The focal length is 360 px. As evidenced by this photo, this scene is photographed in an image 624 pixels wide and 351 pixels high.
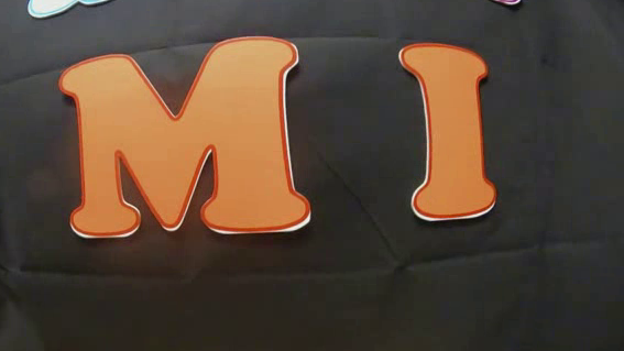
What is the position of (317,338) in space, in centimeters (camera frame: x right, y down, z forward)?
(2.3, 27.8, 49.0)

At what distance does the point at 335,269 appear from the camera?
48.2 centimetres

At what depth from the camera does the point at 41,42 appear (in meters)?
0.439

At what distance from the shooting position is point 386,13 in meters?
0.496

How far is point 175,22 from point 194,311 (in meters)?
0.501

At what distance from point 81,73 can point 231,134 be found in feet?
0.872

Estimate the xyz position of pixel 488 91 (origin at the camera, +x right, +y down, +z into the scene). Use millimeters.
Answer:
(295, -155, 510)

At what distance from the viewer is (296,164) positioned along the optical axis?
47.0 centimetres

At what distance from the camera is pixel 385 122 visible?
486 millimetres

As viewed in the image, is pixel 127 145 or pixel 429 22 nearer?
pixel 127 145

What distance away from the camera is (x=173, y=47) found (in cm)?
45.5

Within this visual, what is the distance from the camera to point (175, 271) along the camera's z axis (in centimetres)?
45.3

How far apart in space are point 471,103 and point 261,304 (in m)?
0.467

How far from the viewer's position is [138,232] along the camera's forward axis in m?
0.443

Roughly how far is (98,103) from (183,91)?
130mm

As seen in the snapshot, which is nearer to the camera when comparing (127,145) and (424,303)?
(127,145)

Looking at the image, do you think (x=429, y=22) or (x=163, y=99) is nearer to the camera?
(x=163, y=99)

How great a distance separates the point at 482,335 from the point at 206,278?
49.8 cm

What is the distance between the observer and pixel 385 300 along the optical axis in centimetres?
49.5

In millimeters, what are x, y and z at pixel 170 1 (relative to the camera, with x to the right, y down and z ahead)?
(-196, -321, 464)

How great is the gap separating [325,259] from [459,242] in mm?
214
